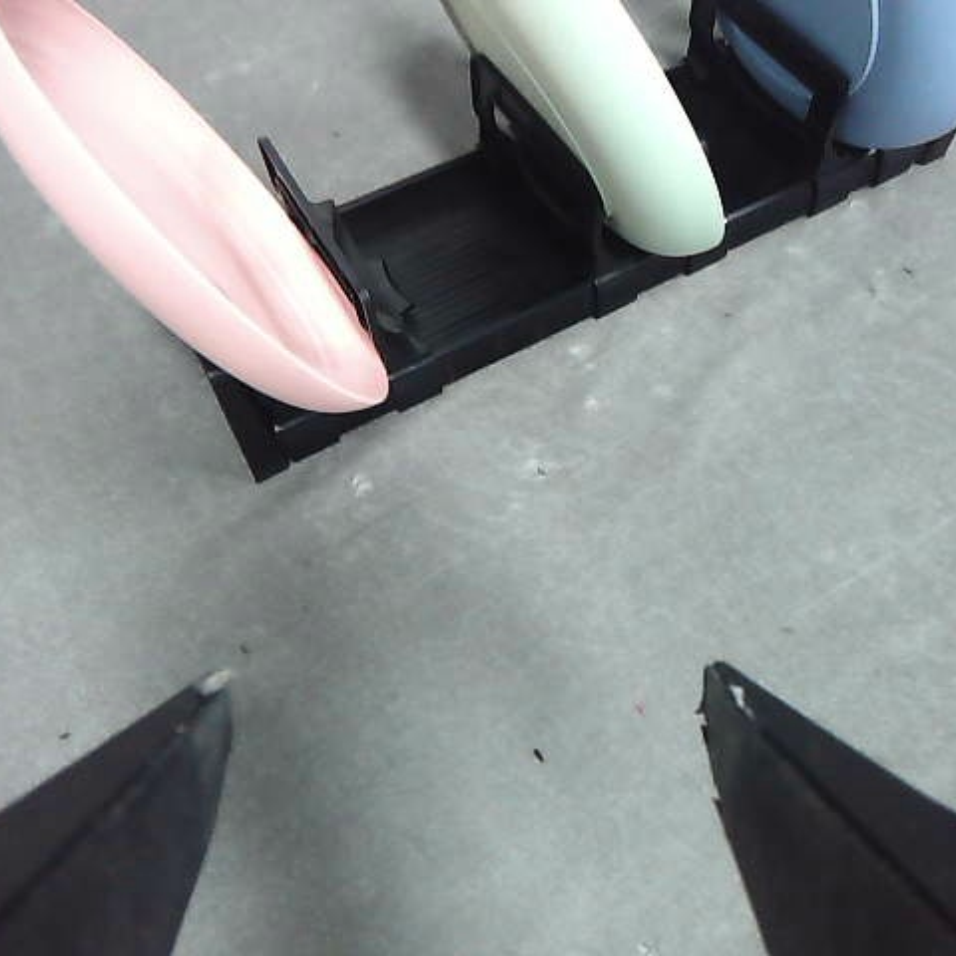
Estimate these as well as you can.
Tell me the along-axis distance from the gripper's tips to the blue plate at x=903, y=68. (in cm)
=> 31.9 cm
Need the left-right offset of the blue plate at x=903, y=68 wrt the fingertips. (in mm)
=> 184 mm right
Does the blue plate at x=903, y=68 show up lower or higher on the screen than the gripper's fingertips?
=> higher
